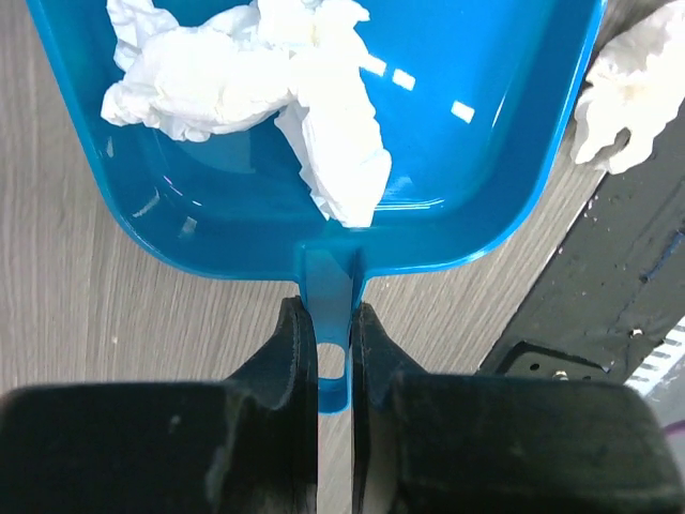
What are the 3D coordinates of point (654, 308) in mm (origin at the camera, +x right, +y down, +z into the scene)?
(187, 30, 251)

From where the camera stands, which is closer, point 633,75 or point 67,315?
point 633,75

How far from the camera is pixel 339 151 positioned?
82 mm

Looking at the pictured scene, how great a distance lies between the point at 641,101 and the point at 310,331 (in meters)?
0.168

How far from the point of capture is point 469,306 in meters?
0.243

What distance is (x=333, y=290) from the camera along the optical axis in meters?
0.124

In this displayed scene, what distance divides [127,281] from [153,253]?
124 mm

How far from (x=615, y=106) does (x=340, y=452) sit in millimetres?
262

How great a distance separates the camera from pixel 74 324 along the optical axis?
0.228m

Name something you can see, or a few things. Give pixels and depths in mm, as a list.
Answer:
- blue dustpan (252,171): 119 mm

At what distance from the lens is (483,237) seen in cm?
11.8

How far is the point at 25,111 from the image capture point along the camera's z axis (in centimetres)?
17.5

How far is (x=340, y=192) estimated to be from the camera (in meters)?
0.086

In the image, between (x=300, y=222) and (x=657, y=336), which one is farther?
(x=657, y=336)

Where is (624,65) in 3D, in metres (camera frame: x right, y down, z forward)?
(0.115, -0.079, 0.170)

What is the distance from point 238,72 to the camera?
0.074m

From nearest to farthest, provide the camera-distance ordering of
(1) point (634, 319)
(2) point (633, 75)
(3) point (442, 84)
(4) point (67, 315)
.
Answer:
1. (3) point (442, 84)
2. (2) point (633, 75)
3. (4) point (67, 315)
4. (1) point (634, 319)

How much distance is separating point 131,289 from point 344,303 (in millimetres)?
146
